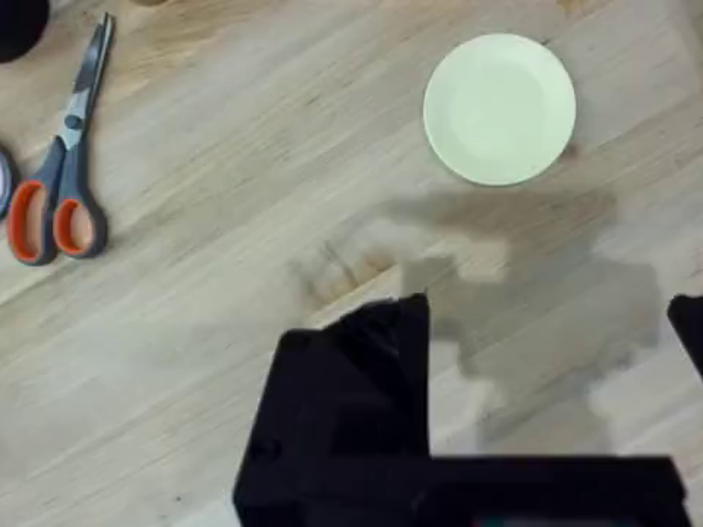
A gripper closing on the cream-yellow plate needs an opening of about 114 mm.
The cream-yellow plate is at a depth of 407 mm.
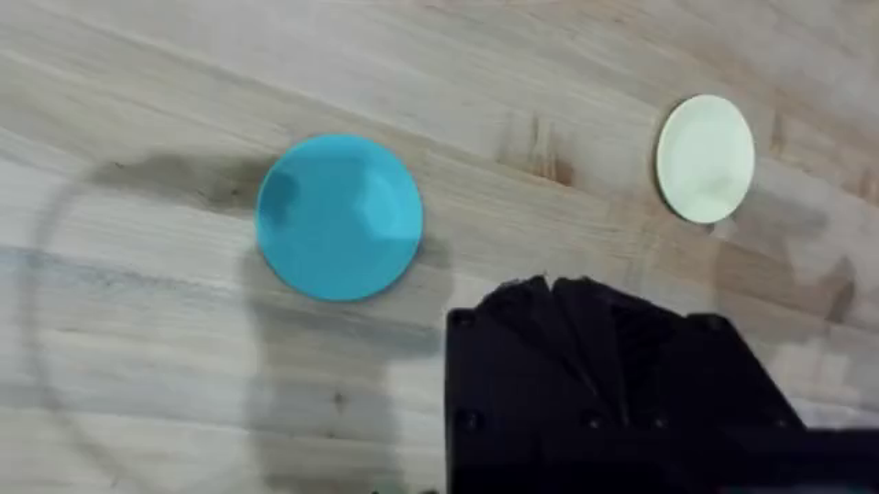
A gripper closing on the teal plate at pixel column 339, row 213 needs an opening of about 114 mm.
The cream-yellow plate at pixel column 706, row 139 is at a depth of 455 mm.
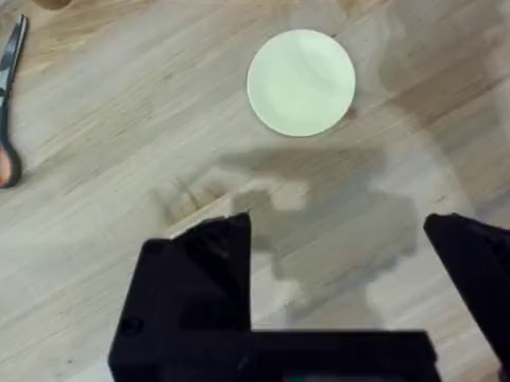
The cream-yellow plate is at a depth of 416 mm.
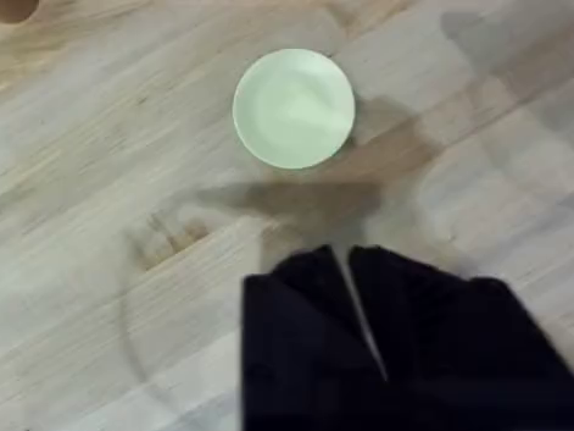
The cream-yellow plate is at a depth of 423 mm.
